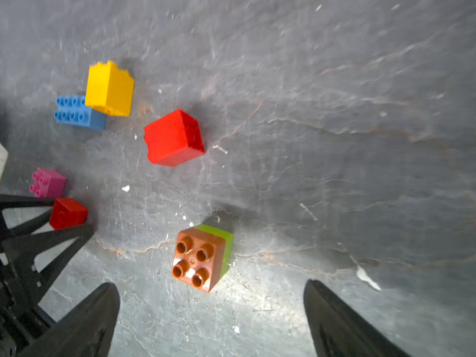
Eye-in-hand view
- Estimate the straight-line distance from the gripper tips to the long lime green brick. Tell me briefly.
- I estimate 6.7 cm.
